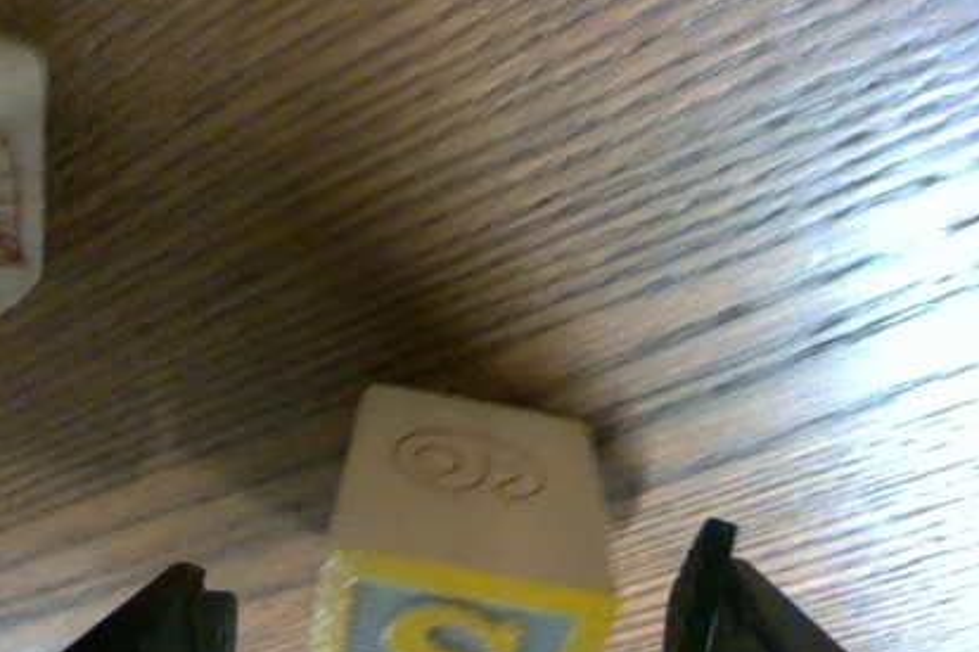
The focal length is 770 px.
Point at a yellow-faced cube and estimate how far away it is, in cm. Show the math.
Pixel: (465, 608)
Edge pixels: (332, 556), (614, 606)
Size in the image = √((614 - 332)² + (606 - 556)²) = 286 px
Physical size ≈ 2.8 cm
Distance from the camera = focal length × physical size / size in the image = 770 × 2.8 / 286 = 7.5 cm
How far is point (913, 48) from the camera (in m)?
0.079
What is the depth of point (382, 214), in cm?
9.3
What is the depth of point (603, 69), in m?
0.084
